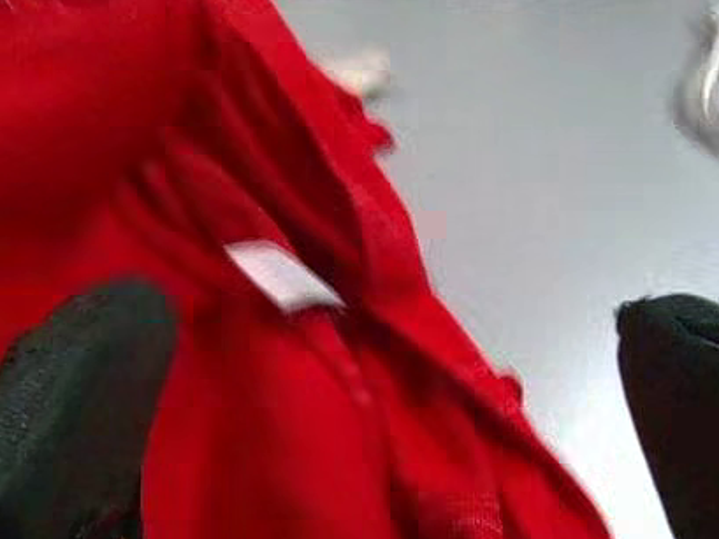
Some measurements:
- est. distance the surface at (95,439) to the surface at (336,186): 15.1 centimetres
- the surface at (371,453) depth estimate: 16.6 centimetres
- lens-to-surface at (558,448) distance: 21.9 centimetres
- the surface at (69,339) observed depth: 7.4 centimetres
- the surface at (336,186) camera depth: 21.6 centimetres
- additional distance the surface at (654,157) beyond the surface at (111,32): 24.1 centimetres
